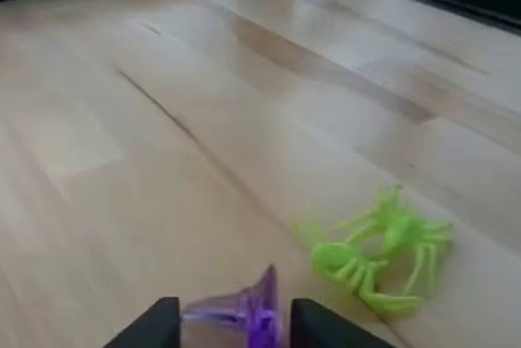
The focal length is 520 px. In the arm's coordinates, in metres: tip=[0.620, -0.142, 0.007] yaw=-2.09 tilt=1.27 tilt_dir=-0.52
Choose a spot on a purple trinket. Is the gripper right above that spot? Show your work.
Purple trinket: at (244, 316)
Spot straight below the gripper: (238, 330)
Offset right in the picture ≈ 0.001 m
Offset up in the picture ≈ 0.004 m
Picture right, in the arm's axes = (cos(yaw), sin(yaw)) = (cos(-2.09), sin(-2.09)) = (-0.496, -0.868)
Picture up, in the arm's axes = (-sin(yaw), cos(yaw)) = (0.868, -0.496)
Move = offset right * picture right + offset up * picture up = 0.001 * (-0.496, -0.868) + 0.004 * (0.868, -0.496) = (0.003, -0.003) m
Goal = tip + move = (0.620, -0.142) + (0.003, -0.003) = (0.623, -0.145) m
Length of the move = sqrt(0.003^2 + (-0.003)^2) = 0.004 m
Lined up (within 0.02 m)? 0.004 < 0.02, so yes
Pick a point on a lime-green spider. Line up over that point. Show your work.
Lime-green spider: at (399, 230)
Spot straight below the gripper: (238, 330)
Offset right in the picture ≈ 0.041 m
Offset up in the picture ≈ 0.026 m
Picture right, in the arm's axes = (cos(yaw), sin(yaw)) = (cos(-2.09), sin(-2.09)) = (-0.496, -0.868)
Picture up, in the arm's axes = (-sin(yaw), cos(yaw)) = (0.868, -0.496)
Move = offset right * picture right + offset up * picture up = 0.041 * (-0.496, -0.868) + 0.026 * (0.868, -0.496) = (0.002, -0.048) m
Goal = tip + move = (0.620, -0.142) + (0.002, -0.048) = (0.622, -0.190) m
Length of the move = sqrt(0.002^2 + (-0.048)^2) = 0.048 m
Lined up already (within 0.02 m)? 0.048 >= 0.02, so no
